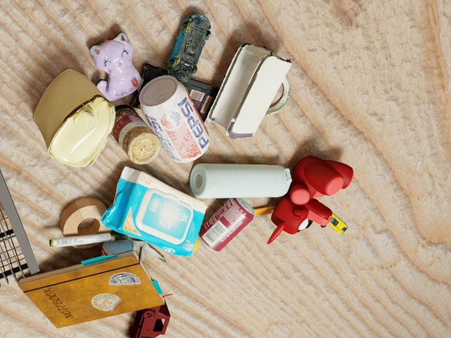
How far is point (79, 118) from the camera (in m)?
0.751
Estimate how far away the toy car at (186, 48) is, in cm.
85.0
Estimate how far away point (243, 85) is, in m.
0.908
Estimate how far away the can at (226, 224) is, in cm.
108.0
